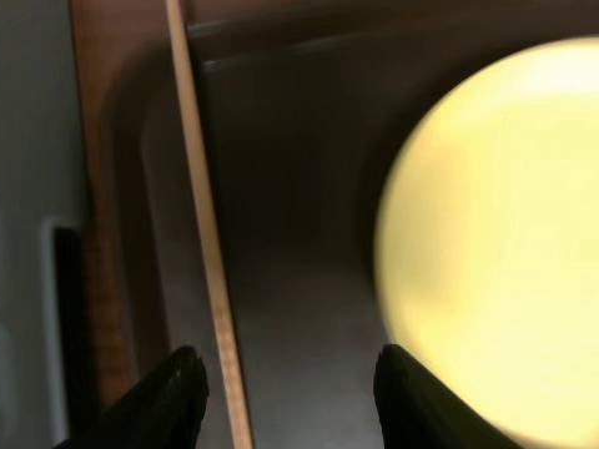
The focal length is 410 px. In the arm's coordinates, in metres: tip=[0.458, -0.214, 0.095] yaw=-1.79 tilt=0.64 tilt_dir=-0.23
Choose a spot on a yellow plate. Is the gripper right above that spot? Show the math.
Yellow plate: at (530, 213)
Where the gripper would land: (279, 334)
Error right in the picture ~ 0.116 m
Error up in the picture ~ 0.055 m
Picture right, in the arm's axes = (cos(yaw), sin(yaw)) = (cos(-1.79), sin(-1.79)) = (-0.217, -0.976)
Picture up, in the arm's axes = (-sin(yaw), cos(yaw)) = (0.976, -0.217)
Move = error right * picture right + error up * picture up = 0.116 * (-0.217, -0.976) + 0.055 * (0.976, -0.217) = (0.029, -0.125) m
Goal = tip + move = (0.458, -0.214) + (0.029, -0.125) = (0.487, -0.339) m
Distance to move = sqrt(0.029**2 + (-0.125)**2) = 0.128 m
Lined up (within 0.02 m)? 0.128 >= 0.02, so no
